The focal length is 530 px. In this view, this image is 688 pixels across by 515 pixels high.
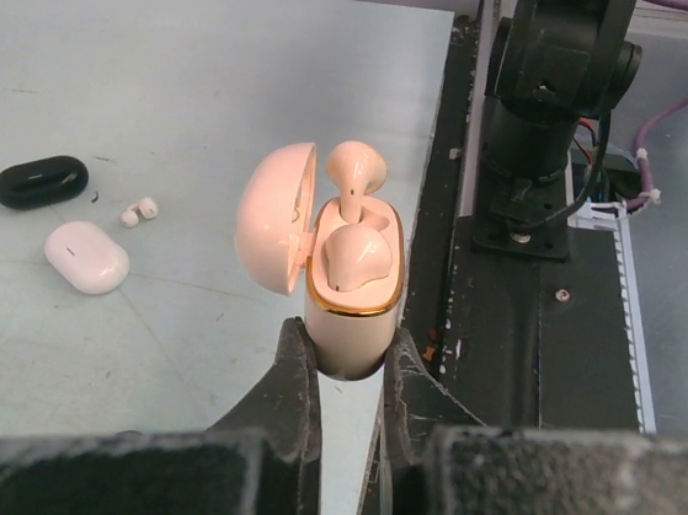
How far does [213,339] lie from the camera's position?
344 millimetres

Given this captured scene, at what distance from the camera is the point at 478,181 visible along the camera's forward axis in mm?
414

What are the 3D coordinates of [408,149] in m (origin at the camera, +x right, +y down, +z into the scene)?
(0.056, -0.094, 0.462)

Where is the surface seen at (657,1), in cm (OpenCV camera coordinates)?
(20.1, -16.4, 33.1)

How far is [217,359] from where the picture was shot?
33.6 centimetres

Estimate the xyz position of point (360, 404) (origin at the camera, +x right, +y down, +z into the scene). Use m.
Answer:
(0.010, 0.089, 0.315)

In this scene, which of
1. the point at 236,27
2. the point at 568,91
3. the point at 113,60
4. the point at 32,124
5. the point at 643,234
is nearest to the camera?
the point at 568,91

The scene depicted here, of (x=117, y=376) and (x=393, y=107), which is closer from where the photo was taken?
(x=117, y=376)

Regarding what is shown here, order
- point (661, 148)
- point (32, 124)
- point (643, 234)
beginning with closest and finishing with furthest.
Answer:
point (643, 234), point (661, 148), point (32, 124)

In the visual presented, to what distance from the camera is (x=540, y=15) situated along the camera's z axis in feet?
1.012

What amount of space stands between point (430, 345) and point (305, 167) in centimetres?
24.6

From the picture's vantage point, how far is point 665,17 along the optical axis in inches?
23.22

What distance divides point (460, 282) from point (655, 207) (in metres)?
0.181

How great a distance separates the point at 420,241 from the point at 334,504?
0.668ft

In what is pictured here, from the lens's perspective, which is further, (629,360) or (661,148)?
(661,148)

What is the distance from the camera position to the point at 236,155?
0.458 metres

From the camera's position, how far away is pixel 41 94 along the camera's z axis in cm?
51.6

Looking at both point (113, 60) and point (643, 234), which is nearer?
point (643, 234)

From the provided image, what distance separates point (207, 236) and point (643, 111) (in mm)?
412

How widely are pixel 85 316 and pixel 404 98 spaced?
13.19 inches

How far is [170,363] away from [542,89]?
0.946ft

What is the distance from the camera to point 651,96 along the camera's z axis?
1.645ft

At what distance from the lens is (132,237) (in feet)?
1.312
